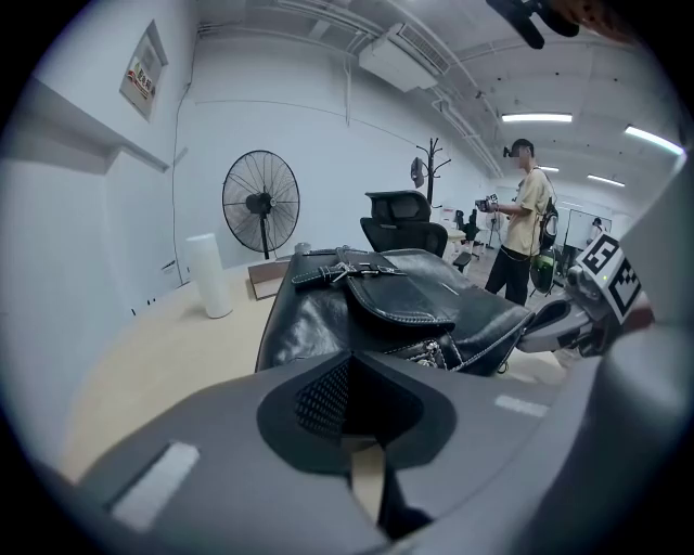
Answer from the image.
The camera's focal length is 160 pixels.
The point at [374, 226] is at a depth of 86.1 centimeters.
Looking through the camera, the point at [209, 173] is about 98.7 centimeters away.
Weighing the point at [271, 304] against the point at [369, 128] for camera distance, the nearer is the point at [271, 304].
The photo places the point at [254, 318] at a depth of 29.4 centimeters.
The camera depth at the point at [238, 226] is 109.8 centimeters.
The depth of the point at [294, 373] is 7.4 centimeters.
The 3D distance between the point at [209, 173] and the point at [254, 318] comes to 149.7 centimeters.
